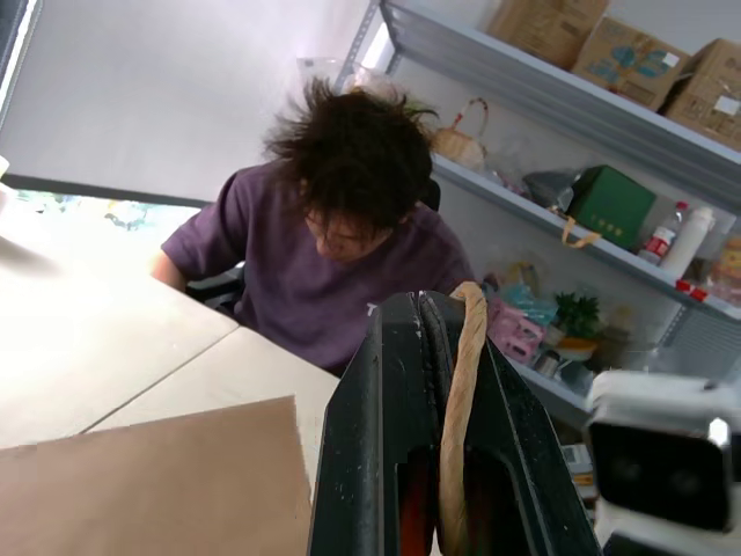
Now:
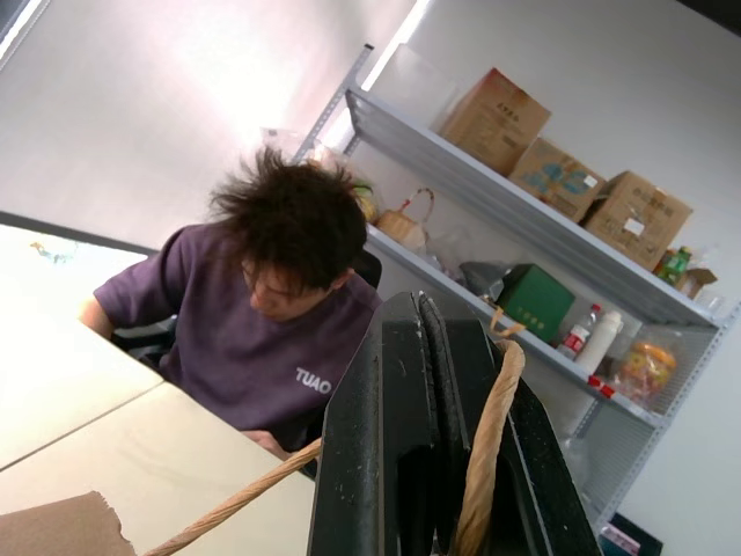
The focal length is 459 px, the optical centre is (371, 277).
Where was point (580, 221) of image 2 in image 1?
[659, 109]
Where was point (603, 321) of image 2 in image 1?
[691, 219]
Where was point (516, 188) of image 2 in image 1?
[581, 81]
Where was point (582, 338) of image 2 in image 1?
[667, 241]
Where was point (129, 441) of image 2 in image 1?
[215, 385]
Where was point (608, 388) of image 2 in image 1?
[699, 291]
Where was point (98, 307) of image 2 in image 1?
[168, 261]
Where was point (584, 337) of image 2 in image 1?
[669, 239]
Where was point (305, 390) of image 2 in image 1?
hidden
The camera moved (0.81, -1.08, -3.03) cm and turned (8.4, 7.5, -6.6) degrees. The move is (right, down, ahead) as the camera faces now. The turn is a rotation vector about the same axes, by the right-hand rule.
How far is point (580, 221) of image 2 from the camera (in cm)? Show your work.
Same point in image 1: (659, 109)
Lens distortion: small
Without the rotation = (659, 109) rotated by (-8.4, -7.5, 6.6) degrees = (585, 218)
Parallax in x = 585 - 580 = 5 px, too small to triangulate
Depth by eye ~ 155.4 cm
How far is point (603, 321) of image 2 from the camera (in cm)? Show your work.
Same point in image 1: (691, 219)
Lens distortion: small
Without the rotation = (691, 219) rotated by (-8.4, -7.5, 6.6) degrees = (609, 319)
Parallax in x = 609 - 603 = 6 px, too small to triangulate
Depth by eye ~ 153.0 cm
